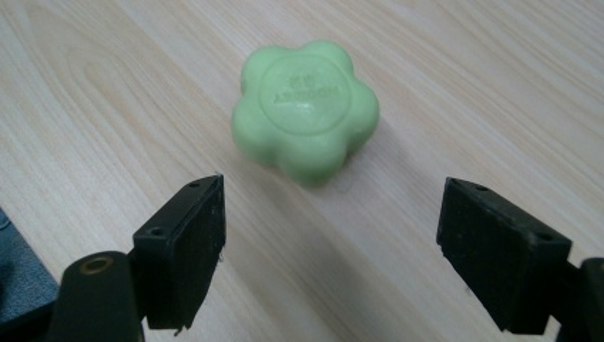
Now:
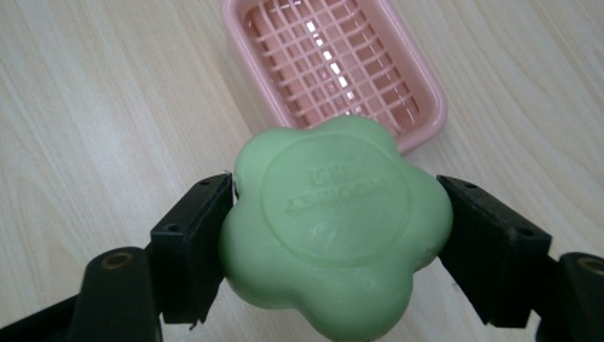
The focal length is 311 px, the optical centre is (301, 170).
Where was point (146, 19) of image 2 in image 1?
out of view
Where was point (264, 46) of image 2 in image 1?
out of view
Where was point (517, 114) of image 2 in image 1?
out of view
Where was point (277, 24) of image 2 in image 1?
out of view
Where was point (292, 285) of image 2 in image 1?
moved
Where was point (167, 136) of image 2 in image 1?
out of view
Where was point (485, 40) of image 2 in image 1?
out of view
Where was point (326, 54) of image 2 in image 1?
out of view
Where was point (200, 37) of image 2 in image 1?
out of view
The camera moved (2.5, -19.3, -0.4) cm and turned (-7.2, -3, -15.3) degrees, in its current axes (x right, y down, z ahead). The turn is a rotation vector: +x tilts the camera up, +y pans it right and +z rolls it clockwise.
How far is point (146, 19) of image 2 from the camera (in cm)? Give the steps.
Same point in image 1: out of view, so can't triangulate
Depth by eye ≈ 19.3 cm
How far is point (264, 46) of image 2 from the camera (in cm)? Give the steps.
Same point in image 1: out of view, so can't triangulate
Depth by eye ≈ 17.5 cm
